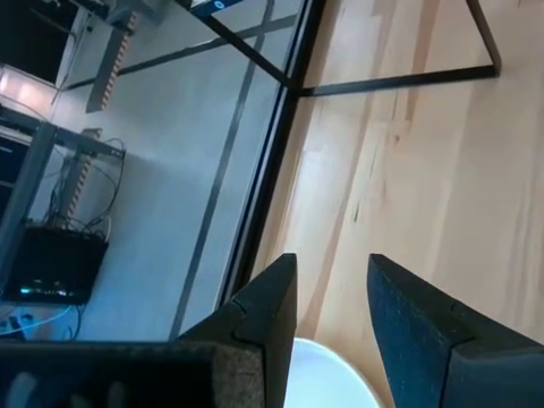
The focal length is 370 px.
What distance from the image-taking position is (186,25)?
2.69 m

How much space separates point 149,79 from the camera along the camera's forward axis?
2.88m

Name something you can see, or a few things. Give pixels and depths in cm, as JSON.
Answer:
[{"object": "white plate", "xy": [330, 380], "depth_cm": 28.6}]

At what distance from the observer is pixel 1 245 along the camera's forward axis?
2261mm

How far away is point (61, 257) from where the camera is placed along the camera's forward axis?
2.40 metres

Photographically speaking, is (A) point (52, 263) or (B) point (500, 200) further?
(A) point (52, 263)

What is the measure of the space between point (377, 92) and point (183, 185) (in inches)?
74.60

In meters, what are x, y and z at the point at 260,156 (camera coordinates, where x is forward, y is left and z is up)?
(0.397, 0.012, 0.050)

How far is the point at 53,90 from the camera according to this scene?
3.88 m

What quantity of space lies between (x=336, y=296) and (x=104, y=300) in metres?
2.42

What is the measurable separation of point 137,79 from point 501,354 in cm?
333.9

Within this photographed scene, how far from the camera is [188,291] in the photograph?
6.028ft

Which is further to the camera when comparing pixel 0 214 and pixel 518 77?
pixel 0 214

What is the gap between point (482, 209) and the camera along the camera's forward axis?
0.800 ft

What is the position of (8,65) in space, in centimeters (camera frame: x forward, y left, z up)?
(357.8, 240.9, 127.6)

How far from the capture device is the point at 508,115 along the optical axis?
9.74 inches

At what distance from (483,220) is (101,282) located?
2.62 meters

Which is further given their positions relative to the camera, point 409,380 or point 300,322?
point 300,322
